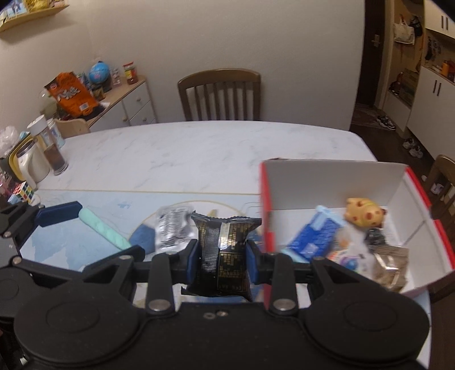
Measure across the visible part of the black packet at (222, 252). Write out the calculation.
True size ≈ 5.4 cm
Edges: (218, 296), (226, 218)
Size in the image = √((226 - 218)² + (296 - 218)²) = 78 px
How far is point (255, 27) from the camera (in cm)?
82.5
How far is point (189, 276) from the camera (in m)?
0.100
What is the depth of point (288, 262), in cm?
9.1
